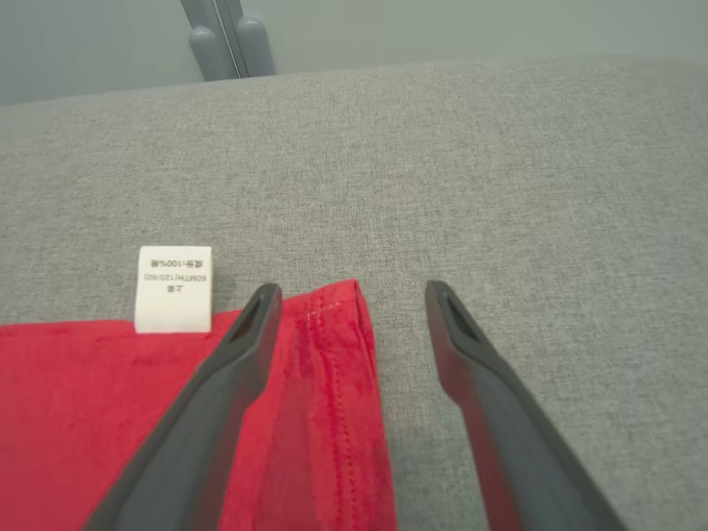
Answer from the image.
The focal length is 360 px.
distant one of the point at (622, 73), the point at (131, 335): The point at (622, 73)
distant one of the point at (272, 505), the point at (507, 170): The point at (507, 170)
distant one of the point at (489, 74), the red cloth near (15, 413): The point at (489, 74)
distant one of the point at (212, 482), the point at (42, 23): The point at (42, 23)
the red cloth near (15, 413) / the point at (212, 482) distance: 115 mm
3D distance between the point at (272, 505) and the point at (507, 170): 169 mm
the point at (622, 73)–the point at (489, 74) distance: 82 mm
